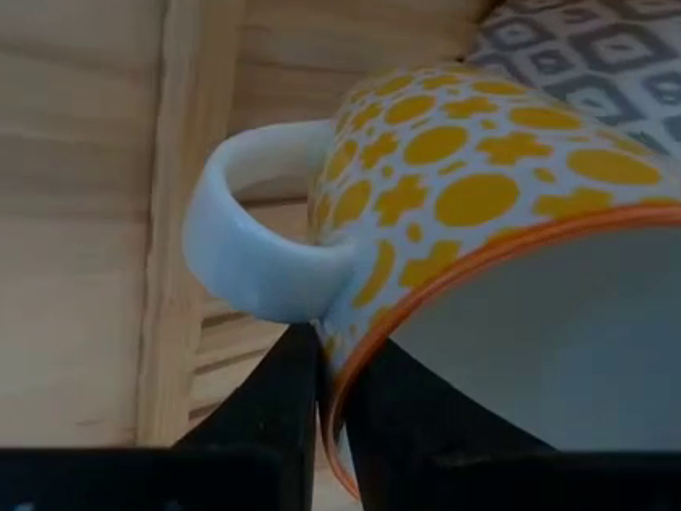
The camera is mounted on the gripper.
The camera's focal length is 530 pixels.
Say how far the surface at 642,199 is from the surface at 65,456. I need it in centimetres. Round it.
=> 8 cm
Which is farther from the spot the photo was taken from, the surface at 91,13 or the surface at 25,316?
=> the surface at 25,316
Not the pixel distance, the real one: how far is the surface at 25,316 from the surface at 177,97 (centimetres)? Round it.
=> 9 cm
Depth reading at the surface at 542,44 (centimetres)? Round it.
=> 22 cm
